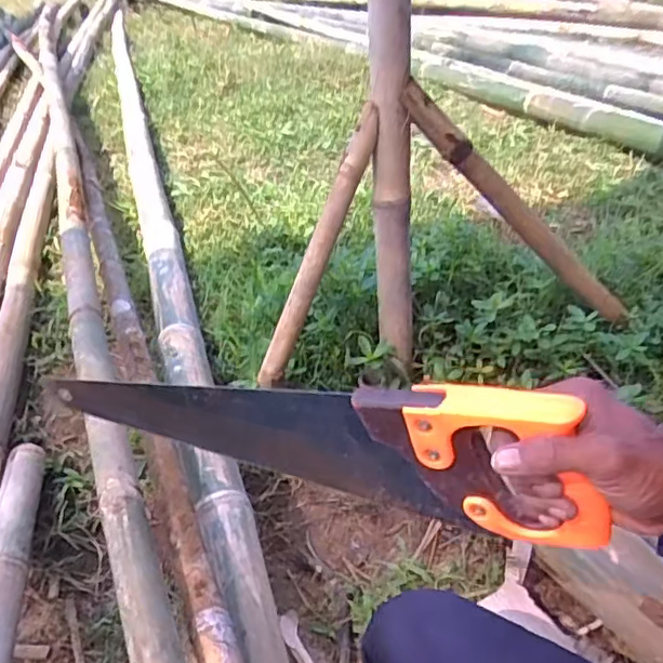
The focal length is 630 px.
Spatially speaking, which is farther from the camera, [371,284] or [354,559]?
[371,284]

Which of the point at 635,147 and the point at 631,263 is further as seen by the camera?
the point at 635,147

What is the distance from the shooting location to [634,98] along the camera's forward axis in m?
1.744

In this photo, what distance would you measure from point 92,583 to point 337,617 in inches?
14.44

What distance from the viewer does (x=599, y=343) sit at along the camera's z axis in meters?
1.037

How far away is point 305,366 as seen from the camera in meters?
1.124

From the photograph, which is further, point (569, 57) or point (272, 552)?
point (569, 57)

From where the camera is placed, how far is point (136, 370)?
99.1cm

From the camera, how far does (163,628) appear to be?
23.03 inches

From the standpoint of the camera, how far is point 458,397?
402 mm

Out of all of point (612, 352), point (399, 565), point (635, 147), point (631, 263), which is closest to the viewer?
point (399, 565)

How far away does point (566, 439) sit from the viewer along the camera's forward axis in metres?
0.355

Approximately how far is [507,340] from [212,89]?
1774 mm

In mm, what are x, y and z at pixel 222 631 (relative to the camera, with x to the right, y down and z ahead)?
(-112, 307, 622)

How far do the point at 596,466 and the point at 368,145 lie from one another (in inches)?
25.24

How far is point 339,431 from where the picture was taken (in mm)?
458

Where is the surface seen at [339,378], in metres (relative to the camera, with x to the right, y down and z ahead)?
(0.013, 0.084, 1.125)

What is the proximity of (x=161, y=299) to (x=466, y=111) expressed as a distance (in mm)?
1169

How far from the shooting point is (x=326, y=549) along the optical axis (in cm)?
90.9

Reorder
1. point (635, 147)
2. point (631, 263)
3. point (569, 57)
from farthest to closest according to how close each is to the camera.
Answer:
1. point (569, 57)
2. point (635, 147)
3. point (631, 263)

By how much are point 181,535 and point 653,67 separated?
1828 mm

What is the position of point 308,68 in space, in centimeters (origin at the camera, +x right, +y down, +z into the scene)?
(-9.0, -100.0, 249.3)

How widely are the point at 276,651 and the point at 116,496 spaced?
0.251m
